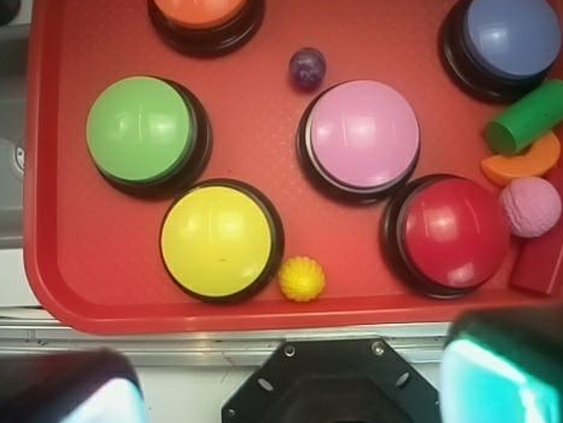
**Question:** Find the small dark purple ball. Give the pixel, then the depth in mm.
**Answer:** (309, 67), 271 millimeters

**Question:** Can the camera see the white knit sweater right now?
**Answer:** no

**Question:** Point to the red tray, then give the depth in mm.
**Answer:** (63, 287), 280 millimeters

